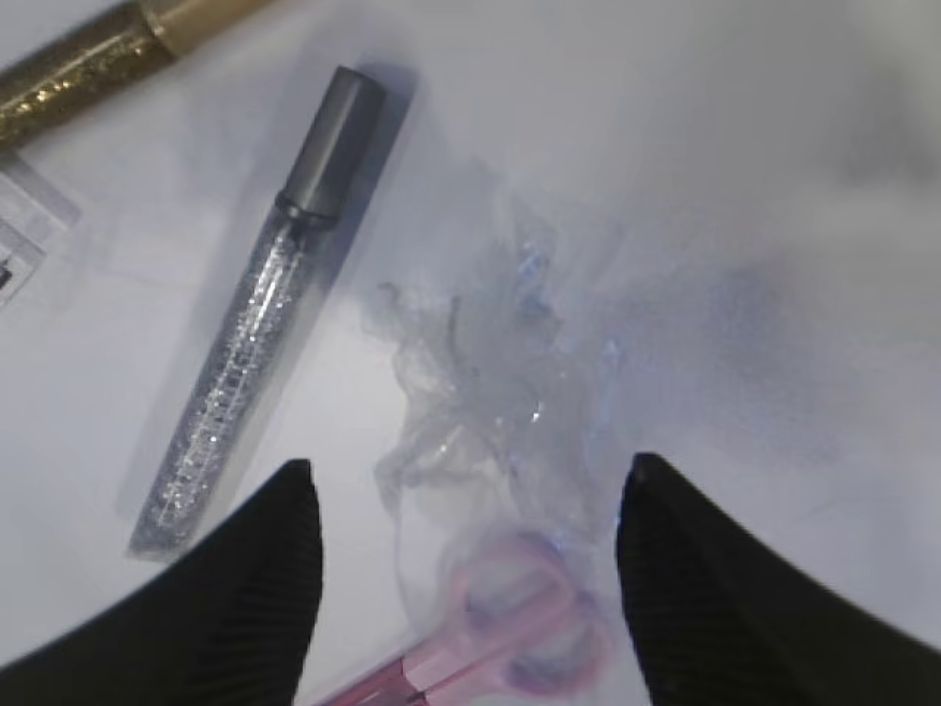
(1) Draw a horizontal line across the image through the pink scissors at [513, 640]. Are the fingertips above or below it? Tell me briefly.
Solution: In the image, the fingertips are above the pink scissors at [513, 640].
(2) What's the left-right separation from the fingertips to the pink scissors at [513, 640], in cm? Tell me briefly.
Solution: From here, 1.4 cm right.
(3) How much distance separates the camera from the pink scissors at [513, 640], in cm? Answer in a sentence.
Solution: The pink scissors at [513, 640] sit about 19.9 cm away.
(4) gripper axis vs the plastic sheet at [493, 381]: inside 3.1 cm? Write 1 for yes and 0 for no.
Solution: 1
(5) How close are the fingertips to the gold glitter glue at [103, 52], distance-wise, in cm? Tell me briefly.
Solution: 11.0 cm away.
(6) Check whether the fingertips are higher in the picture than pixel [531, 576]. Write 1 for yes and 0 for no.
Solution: 1.
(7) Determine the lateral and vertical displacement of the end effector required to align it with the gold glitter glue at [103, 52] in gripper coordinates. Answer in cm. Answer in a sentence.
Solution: In gripper coordinates, pointing the fingers straight at the gold glitter glue at [103, 52] calls for a shift of 7.1 cm left and 6.3 cm up.
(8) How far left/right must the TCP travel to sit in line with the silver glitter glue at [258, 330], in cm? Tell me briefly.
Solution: Probably 4.6 cm left.
